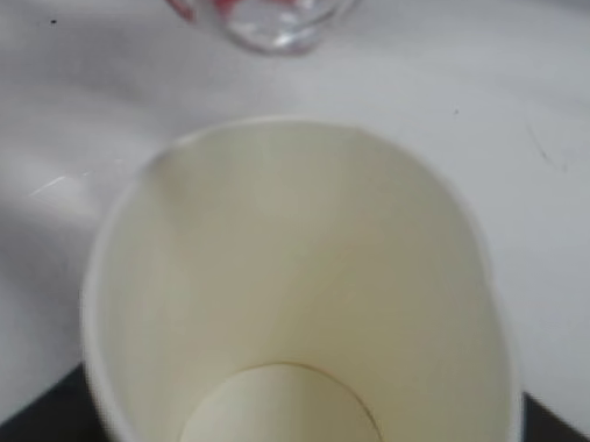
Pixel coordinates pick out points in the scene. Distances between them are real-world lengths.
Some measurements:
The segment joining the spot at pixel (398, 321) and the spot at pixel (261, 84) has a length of 16 centimeters.
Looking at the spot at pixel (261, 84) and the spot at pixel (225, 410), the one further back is the spot at pixel (261, 84).
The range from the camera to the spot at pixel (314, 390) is 16 centimeters.
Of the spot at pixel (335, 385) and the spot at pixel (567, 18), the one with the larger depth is the spot at pixel (567, 18).
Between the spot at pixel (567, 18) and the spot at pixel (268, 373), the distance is 29 centimeters.
